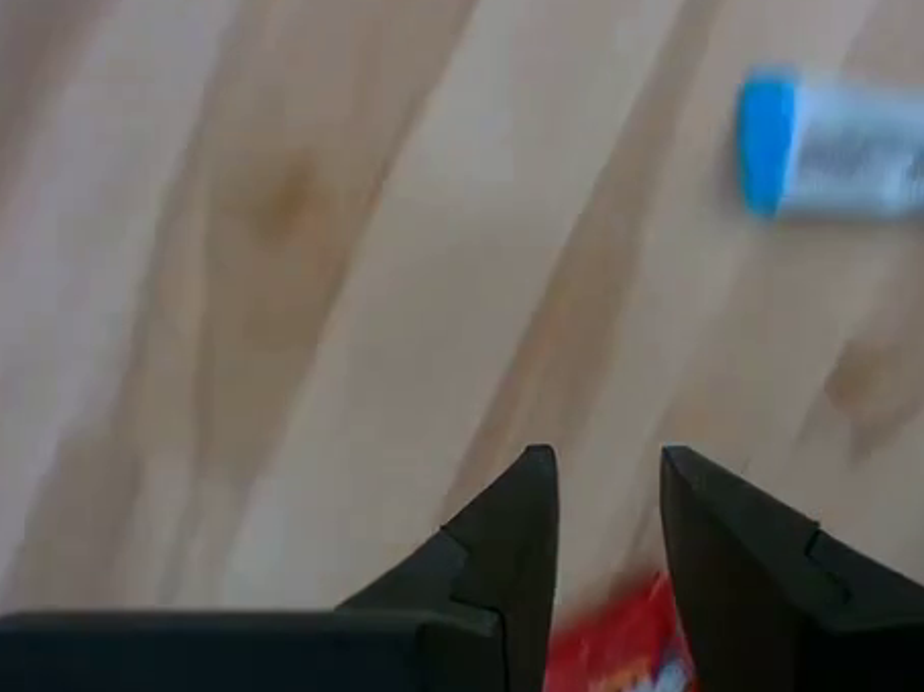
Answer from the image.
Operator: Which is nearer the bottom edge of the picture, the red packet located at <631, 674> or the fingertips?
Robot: the red packet located at <631, 674>
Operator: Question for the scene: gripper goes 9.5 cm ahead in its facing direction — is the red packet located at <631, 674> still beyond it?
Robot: no
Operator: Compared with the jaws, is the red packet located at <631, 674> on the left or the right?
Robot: right
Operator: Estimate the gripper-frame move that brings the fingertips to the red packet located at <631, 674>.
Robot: right 1.4 cm, down 10.0 cm and forward 5.5 cm
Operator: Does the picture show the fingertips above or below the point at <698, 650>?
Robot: above
